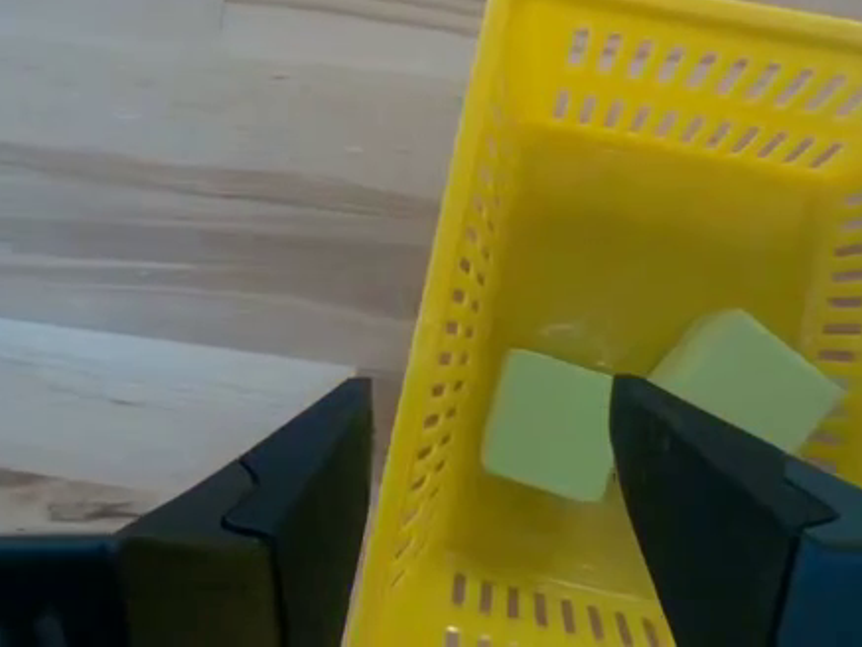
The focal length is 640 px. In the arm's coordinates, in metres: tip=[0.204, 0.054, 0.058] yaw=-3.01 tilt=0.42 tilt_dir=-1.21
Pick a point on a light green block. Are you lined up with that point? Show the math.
Light green block: at (547, 438)
Where the gripper would land: (501, 382)
Gap right in the picture ~ 0.010 m
Gap up in the picture ~ -0.013 m
Picture right, in the arm's axes = (cos(yaw), sin(yaw)) = (cos(-3.01), sin(-3.01)) = (-0.991, -0.131)
Picture up, in the arm's axes = (-sin(yaw), cos(yaw)) = (0.131, -0.991)
Move = gap right * picture right + gap up * picture up = 0.010 * (-0.991, -0.131) + (-0.013) * (0.131, -0.991) = (-0.012, 0.012) m
Goal = tip + move = (0.204, 0.054) + (-0.012, 0.012) = (0.192, 0.066) m
Distance to move = sqrt((-0.012)**2 + 0.012**2) = 0.017 m
Lined up (within 0.02 m)? 0.017 < 0.02, so yes
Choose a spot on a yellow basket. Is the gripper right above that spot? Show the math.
Yellow basket: at (774, 162)
Where the gripper would land: (501, 382)
Gap right in the picture ~ 0.075 m
Gap up in the picture ~ 0.059 m
Picture right, in the arm's axes = (cos(yaw), sin(yaw)) = (cos(-3.01), sin(-3.01)) = (-0.991, -0.131)
Picture up, in the arm's axes = (-sin(yaw), cos(yaw)) = (0.131, -0.991)
Move = gap right * picture right + gap up * picture up = 0.075 * (-0.991, -0.131) + 0.059 * (0.131, -0.991) = (-0.067, -0.068) m
Goal = tip + move = (0.204, 0.054) + (-0.067, -0.068) = (0.137, -0.014) m
Distance to move = sqrt((-0.067)**2 + (-0.068)**2) = 0.095 m
Lined up (within 0.02 m)? 0.095 >= 0.02, so no
